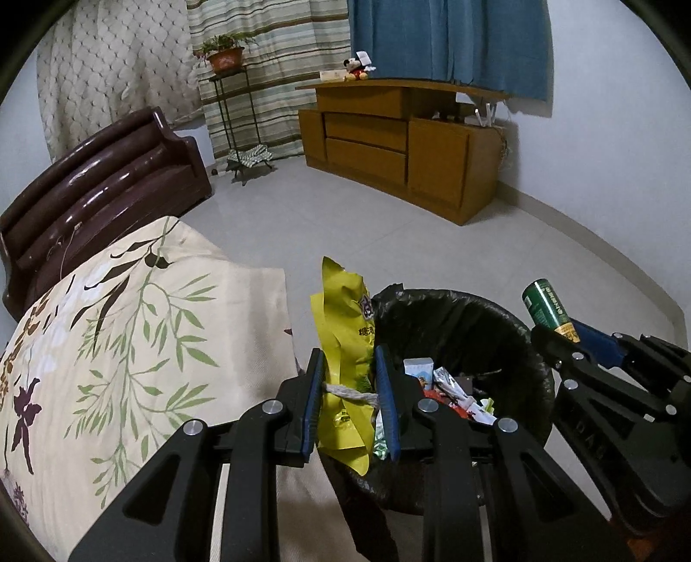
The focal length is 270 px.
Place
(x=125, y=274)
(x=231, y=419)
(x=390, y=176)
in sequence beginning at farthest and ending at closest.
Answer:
1. (x=390, y=176)
2. (x=125, y=274)
3. (x=231, y=419)

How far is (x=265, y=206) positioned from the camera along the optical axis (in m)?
1.56

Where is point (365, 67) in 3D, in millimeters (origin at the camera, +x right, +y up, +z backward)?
(94, 1364, -1192)

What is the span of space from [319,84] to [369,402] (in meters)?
1.73

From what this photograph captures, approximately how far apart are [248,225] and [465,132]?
3.985 feet

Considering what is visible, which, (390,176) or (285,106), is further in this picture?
(285,106)

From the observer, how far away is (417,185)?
129.4cm

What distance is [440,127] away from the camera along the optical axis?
0.97m

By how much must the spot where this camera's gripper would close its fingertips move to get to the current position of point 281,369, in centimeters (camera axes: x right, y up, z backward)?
(-4.6, -1.8, -3.9)

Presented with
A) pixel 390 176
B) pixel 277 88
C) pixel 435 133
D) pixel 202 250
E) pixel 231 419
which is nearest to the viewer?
pixel 231 419

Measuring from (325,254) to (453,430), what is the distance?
1133mm

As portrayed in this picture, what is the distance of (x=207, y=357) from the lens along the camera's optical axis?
0.478 ft

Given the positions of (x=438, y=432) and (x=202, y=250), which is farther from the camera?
(x=202, y=250)

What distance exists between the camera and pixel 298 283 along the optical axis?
1.06m

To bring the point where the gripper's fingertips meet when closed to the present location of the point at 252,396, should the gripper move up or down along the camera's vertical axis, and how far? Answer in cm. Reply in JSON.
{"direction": "down", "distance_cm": 2.5}

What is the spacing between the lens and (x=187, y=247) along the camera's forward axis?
30.9cm

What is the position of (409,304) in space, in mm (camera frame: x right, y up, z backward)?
(70, -16, -310)

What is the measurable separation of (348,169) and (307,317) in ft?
3.76

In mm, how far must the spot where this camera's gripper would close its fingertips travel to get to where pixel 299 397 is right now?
51

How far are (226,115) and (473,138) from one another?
6.270 ft

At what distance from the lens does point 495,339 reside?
0.28 m

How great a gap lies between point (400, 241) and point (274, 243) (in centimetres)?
61.4

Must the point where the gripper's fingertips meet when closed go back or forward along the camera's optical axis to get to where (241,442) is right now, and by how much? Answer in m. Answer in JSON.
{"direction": "back", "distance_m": 0.072}

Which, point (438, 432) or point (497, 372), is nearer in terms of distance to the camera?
point (438, 432)

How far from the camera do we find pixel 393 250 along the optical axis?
115.2 cm

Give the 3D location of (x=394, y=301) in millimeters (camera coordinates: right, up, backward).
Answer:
(52, -13, -310)

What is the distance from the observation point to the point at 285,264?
1.15m
